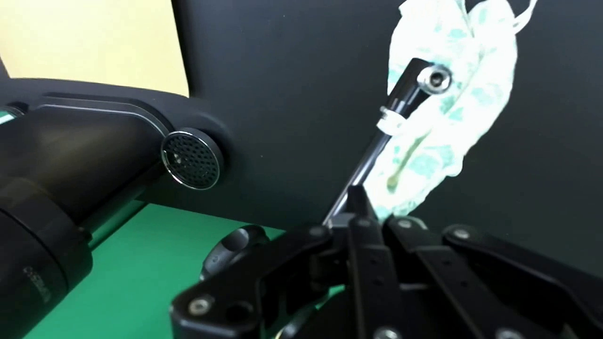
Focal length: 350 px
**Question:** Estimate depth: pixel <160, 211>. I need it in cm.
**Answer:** 61 cm

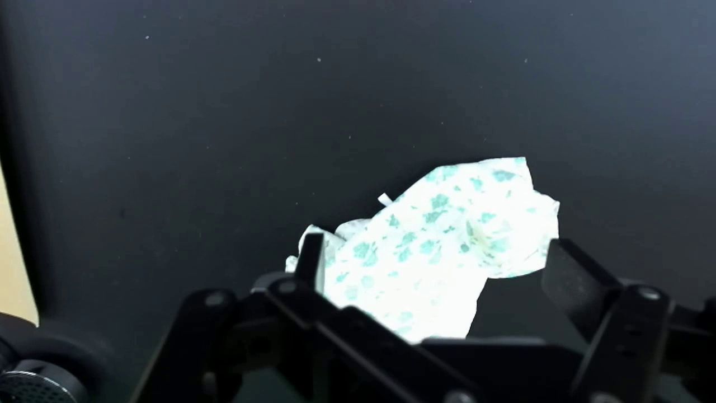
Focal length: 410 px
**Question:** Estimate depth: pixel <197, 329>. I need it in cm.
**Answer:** 10 cm

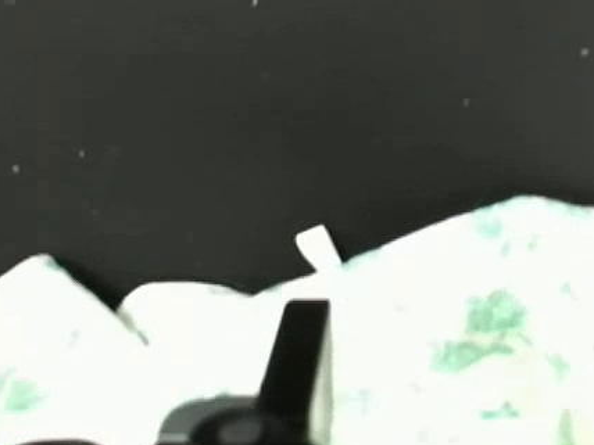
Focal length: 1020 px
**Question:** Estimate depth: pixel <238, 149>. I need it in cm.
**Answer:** 24 cm

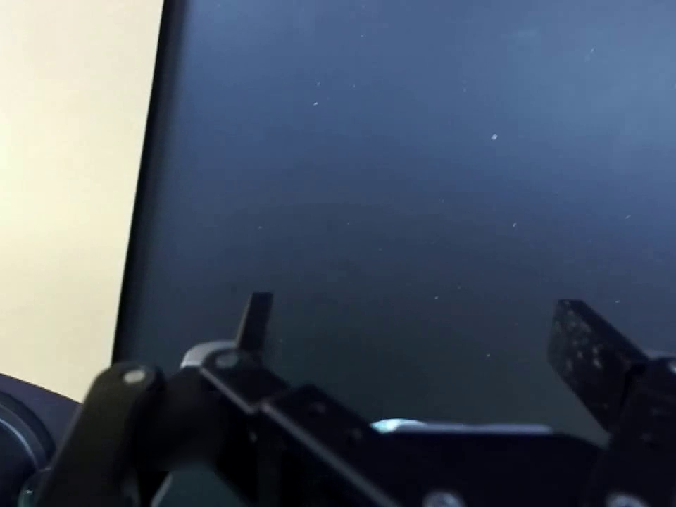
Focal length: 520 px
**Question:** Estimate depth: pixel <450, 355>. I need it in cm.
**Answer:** 38 cm

